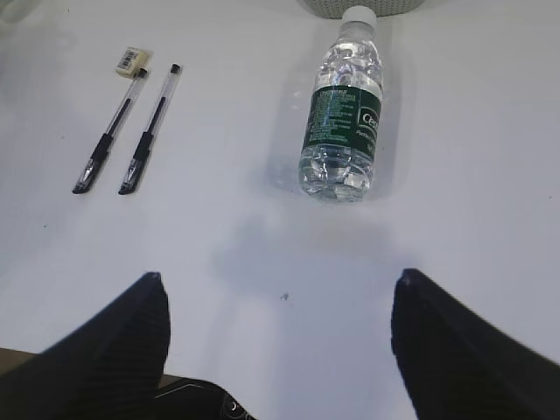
Tell me the sideways distance I'd have to cover to line up with the pens.
a) left 17 cm
b) right 17 cm
a) left 17 cm
I need to line up with the bottle. How far sideways?
a) left 6 cm
b) right 6 cm
b) right 6 cm
How far does the TCP still need to travel forward to reach the level of the pens?
a) 16 cm
b) 34 cm
c) 73 cm
b) 34 cm
How far does the hand need to go straight ahead to be even with the bottle?
a) 33 cm
b) 23 cm
c) 11 cm
d) 16 cm
b) 23 cm
